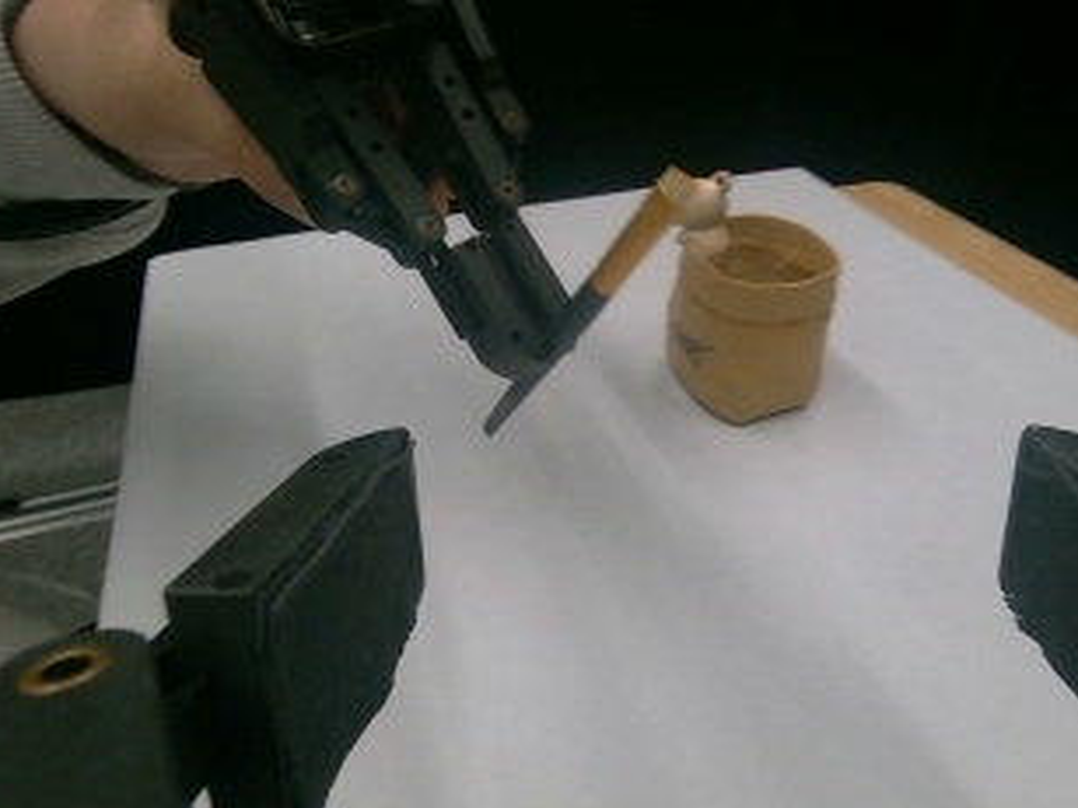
Q1. What width must the gripper clear to close on the small tan cup @ (754, 292)? Round it. Answer in a sentence.
A1. That'd be about 7 cm.

